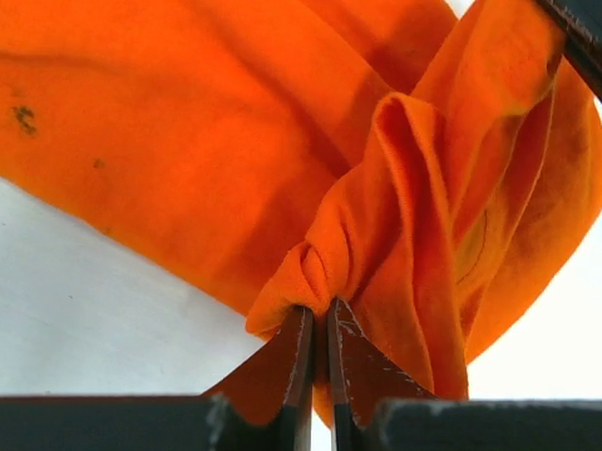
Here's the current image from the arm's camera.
What's the camera depth reading for the orange t-shirt at (174, 109)? Report lengths in inches.
roughly 7.1 in
What's the camera's distance to the point at (131, 350)? Report lengths in inches.
roughly 7.8 in
For the log: distance between the orange t-shirt at (174, 109) and the point at (65, 272)? Report lengths in inches.
roughly 2.9 in
what depth is the point at (65, 272) at
Report lengths in inches.
roughly 7.4 in
ok so the point at (174, 388) and the point at (74, 59), which one is further away from the camera in this shot
the point at (174, 388)
Looking at this photo, what's the depth of the point at (311, 123)? Report lengths in inches.
roughly 7.5 in
